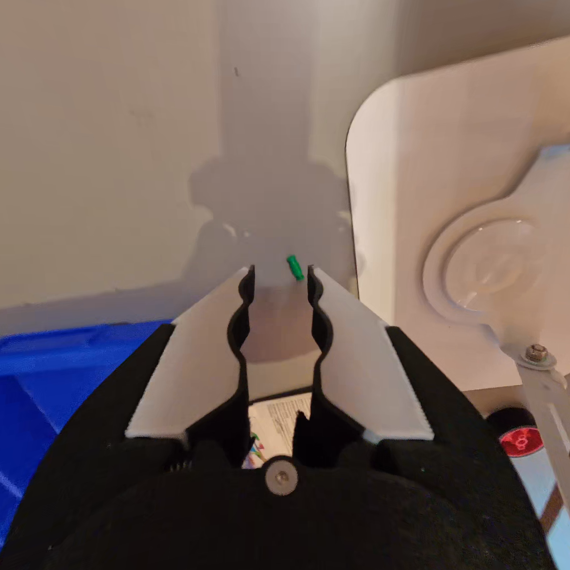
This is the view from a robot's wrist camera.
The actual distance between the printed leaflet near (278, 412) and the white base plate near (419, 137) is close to 9.0 in.
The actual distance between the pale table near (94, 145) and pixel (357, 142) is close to 6.1 in.
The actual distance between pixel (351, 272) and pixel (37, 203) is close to 8.4 in.
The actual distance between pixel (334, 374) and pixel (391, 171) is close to 5.5 in.
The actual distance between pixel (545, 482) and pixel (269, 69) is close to 17.6 in.
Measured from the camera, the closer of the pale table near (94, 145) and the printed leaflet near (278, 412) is the pale table.
